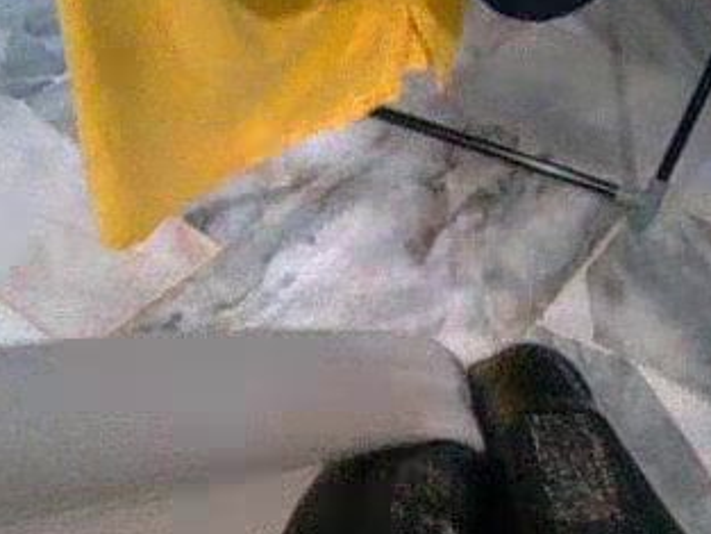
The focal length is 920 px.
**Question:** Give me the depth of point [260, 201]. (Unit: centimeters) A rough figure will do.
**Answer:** About 104 centimeters.

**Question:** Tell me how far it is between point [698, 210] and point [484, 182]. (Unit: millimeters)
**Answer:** The distance is about 295 millimeters.

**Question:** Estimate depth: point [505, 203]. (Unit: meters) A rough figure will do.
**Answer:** The depth is 1.12 meters.

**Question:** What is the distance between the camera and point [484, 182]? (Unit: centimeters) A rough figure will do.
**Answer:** Looks like 114 centimeters.

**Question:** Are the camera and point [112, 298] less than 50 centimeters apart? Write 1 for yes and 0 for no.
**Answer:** 0

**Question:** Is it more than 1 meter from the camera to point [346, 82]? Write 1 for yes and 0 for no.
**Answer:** 0

